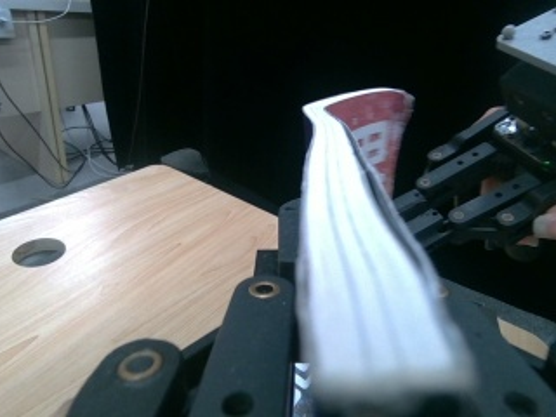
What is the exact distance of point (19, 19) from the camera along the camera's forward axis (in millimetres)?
1274

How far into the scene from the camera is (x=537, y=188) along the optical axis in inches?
7.27

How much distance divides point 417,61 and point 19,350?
1.041 metres

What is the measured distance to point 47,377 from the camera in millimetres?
297

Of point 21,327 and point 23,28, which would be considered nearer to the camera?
point 21,327

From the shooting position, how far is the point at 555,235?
0.590ft

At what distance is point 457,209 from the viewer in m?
0.198

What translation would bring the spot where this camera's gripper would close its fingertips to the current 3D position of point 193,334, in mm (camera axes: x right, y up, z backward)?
(-90, -110, -239)

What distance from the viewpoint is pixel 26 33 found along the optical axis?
4.285 ft

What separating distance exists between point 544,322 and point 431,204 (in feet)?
4.332

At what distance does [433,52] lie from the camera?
0.970 m

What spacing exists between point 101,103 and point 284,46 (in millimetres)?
1032

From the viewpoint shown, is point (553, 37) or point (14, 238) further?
point (14, 238)

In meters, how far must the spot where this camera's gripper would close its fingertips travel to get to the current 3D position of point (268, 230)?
0.403

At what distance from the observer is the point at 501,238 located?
0.189 metres

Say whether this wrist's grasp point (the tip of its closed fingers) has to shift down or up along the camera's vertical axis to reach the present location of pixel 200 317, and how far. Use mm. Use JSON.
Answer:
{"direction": "down", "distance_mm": 99}

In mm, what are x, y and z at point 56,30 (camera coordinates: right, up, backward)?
(-806, 648, -1379)

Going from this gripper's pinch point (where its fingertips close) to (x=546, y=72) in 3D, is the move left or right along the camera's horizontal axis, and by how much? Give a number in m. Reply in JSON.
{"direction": "right", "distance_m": 0.113}

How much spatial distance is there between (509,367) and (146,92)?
1.527 meters

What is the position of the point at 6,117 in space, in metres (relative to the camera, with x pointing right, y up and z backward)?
(-1.060, 0.356, -1.481)

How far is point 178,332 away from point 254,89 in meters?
1.193

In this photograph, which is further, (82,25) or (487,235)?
(82,25)

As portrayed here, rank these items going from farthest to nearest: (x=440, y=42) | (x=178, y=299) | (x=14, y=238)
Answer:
(x=440, y=42) → (x=14, y=238) → (x=178, y=299)

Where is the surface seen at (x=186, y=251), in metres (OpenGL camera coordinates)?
(-0.109, -0.051, -0.453)

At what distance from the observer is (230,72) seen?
1.445 meters

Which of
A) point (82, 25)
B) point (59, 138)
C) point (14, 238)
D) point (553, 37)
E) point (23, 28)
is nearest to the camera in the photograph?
point (553, 37)

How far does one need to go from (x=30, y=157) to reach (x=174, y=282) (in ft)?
4.959
